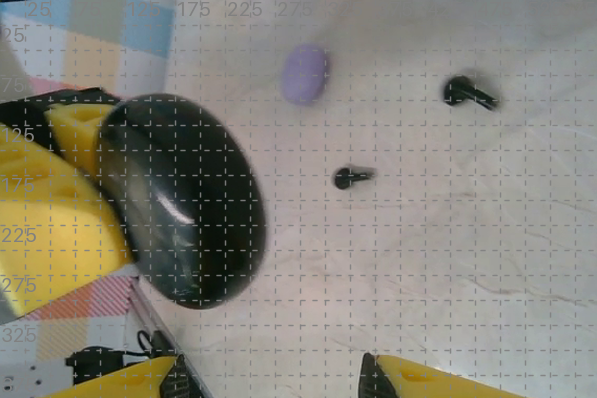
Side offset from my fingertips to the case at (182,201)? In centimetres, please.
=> Left by 1.7 centimetres
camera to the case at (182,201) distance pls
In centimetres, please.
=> 7.4 centimetres
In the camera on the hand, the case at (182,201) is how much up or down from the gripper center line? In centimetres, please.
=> Up by 4.3 centimetres
